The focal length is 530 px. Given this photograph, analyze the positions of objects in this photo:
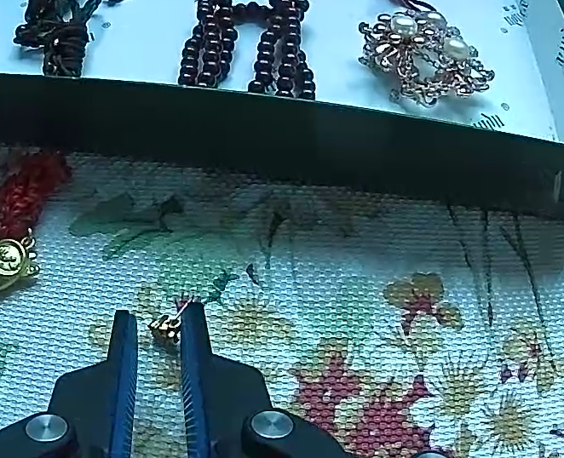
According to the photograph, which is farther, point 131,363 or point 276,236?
point 276,236

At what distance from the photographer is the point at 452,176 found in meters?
0.138

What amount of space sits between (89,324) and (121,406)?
50mm

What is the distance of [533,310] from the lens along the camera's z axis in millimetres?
138

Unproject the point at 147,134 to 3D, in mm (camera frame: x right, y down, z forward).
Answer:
(-36, -26, 137)

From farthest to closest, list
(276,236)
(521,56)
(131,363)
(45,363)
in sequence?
(521,56) → (276,236) → (45,363) → (131,363)

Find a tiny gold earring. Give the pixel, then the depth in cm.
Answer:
[167,325], 12.9 cm

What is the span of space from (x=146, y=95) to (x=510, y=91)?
13.1 centimetres

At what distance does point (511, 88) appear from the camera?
0.175 meters

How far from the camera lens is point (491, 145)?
4.86 inches

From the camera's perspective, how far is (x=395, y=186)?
0.482 ft

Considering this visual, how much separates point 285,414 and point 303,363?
0.046m

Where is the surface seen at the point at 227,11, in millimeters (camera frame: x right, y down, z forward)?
(-17, -75, 169)

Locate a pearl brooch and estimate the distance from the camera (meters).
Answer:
(423, 56), 0.166 meters

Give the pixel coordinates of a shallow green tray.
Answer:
[153,129]

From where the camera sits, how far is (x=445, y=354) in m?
0.131

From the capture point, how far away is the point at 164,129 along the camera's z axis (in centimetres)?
13.4

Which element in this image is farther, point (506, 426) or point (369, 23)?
point (369, 23)

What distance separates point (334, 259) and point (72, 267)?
71mm

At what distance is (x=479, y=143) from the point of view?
0.123m

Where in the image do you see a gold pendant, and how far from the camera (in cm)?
(5, 261), 12.6 cm
